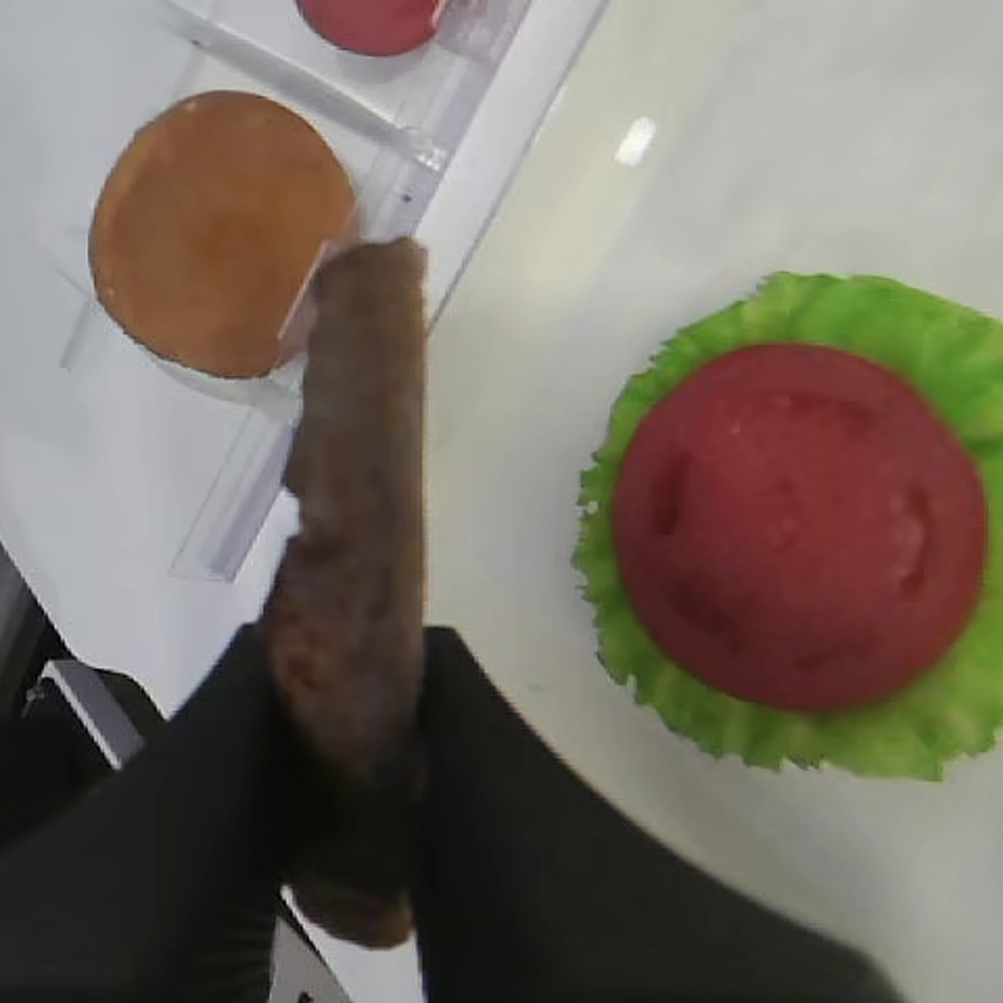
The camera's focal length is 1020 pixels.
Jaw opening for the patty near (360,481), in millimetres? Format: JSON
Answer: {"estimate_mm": 16}
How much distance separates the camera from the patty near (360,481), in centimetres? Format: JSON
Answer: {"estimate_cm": 10.2}
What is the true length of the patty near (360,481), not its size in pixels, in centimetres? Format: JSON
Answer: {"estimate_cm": 7.5}
